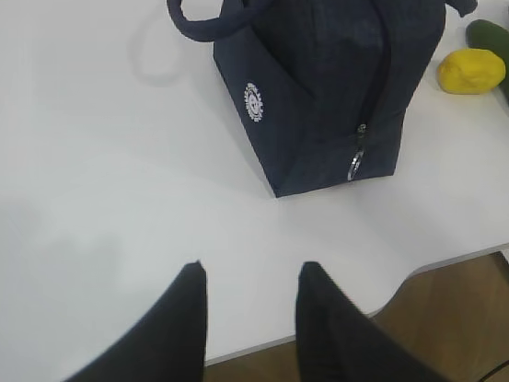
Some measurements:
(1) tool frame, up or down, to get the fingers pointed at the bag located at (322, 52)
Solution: up
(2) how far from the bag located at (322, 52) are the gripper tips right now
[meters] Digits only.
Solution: 0.235
